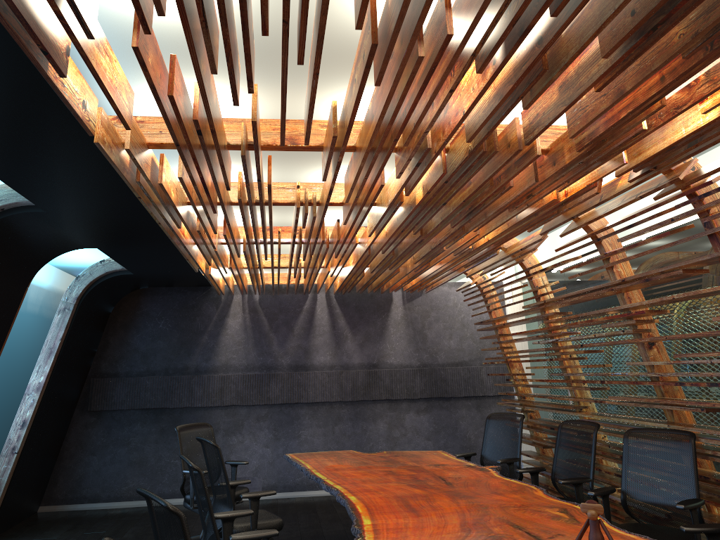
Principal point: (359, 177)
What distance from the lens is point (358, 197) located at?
4436mm

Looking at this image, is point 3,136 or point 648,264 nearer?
point 3,136

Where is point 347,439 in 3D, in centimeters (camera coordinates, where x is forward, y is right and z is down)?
(929, -19, 394)

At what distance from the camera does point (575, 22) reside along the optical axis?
2.48 m

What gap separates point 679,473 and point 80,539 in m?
6.32

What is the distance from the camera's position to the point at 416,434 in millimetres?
9433

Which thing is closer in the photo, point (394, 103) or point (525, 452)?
point (394, 103)

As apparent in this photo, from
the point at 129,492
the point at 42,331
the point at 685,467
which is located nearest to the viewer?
the point at 685,467

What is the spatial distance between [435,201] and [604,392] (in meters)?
4.62

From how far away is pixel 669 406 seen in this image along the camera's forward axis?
15.7 ft

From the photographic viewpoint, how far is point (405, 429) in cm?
944

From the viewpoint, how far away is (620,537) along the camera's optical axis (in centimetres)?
333

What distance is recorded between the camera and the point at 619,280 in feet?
16.5

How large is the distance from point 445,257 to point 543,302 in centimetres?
116

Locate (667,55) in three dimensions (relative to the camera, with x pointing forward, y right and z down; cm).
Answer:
(255, 127, -51)

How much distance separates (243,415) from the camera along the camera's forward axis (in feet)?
30.2

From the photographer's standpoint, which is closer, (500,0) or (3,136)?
(500,0)

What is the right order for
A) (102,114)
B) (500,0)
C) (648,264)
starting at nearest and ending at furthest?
(500,0), (102,114), (648,264)

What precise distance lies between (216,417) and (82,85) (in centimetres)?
740

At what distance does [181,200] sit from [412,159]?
196 centimetres

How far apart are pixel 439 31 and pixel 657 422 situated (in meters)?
4.27

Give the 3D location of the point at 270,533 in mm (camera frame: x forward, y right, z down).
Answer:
(3700, -538, 2135)

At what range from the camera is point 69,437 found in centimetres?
882
